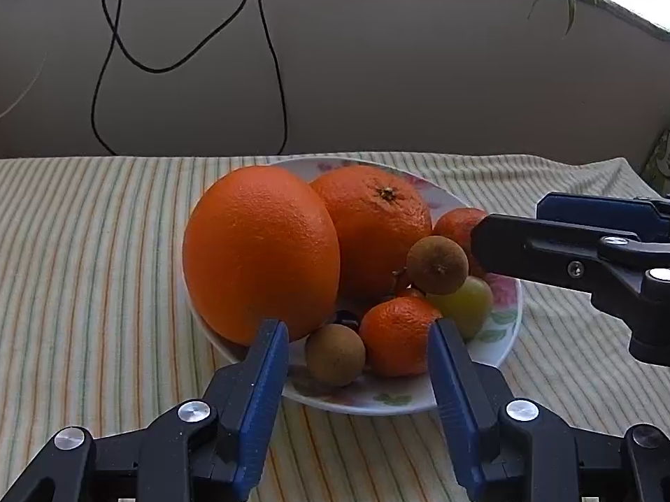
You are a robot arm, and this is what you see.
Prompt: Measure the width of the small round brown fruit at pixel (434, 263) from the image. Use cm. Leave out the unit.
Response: 2.7

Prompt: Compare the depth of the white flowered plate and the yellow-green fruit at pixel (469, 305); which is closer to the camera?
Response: white flowered plate

